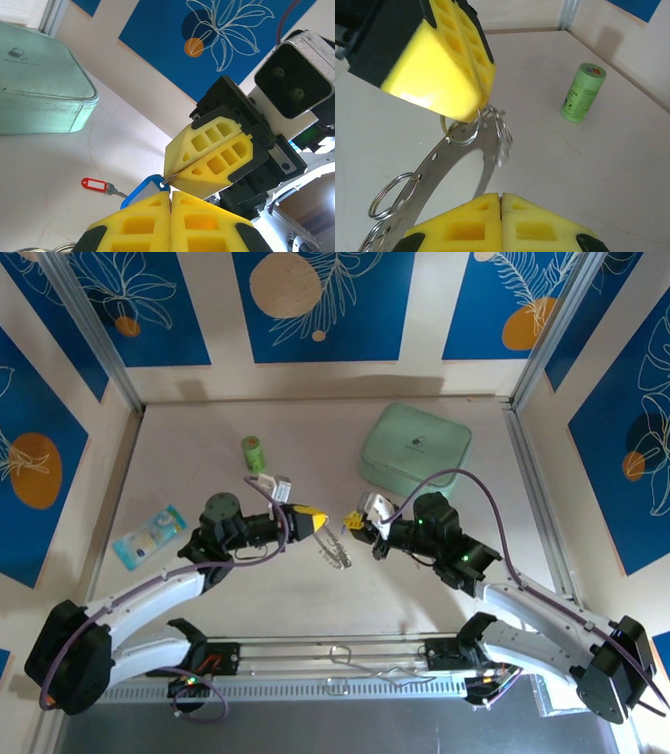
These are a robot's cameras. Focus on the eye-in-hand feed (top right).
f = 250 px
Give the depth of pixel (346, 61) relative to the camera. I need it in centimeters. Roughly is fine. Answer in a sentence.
Pixel (346, 61) sits 52 cm from the camera.
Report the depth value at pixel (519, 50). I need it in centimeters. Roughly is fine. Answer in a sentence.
The z-distance from the camera to pixel (519, 50) is 67 cm.
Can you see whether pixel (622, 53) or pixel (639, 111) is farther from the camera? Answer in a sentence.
Given pixel (622, 53) and pixel (639, 111), the farther one from the lens is pixel (622, 53).
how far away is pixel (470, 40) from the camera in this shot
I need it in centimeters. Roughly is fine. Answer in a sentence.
From the lens, pixel (470, 40) is about 13 cm away.
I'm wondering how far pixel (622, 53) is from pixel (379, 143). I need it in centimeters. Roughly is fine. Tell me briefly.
Straight-line distance, pixel (379, 143) to pixel (622, 53): 65 cm.
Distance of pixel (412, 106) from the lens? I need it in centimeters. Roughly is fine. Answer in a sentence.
Pixel (412, 106) appears at a camera distance of 45 cm.
